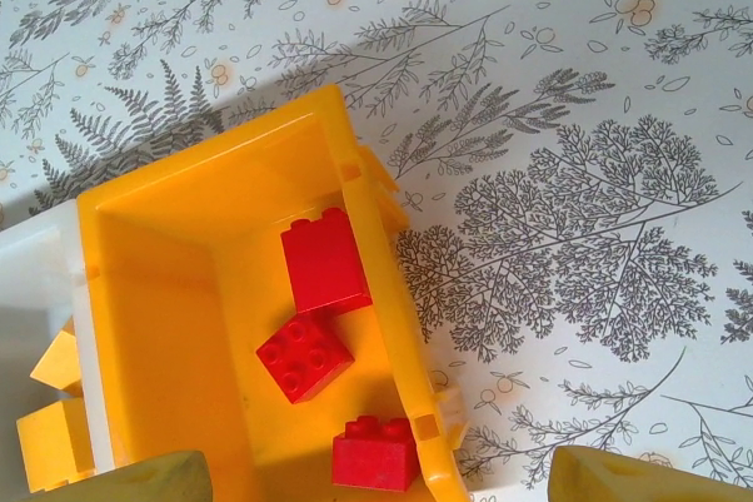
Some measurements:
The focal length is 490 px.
Prompt: one word, left or right: which side of the orange-yellow bin at pixel (185, 257) is the red lego at pixel (374, 457) on in the picture?
Response: Right

Prompt: For the red lego at pixel (374, 457) to reach the orange-yellow bin at pixel (185, 257), which vertical direction in the image does it need to move?
Response: Up

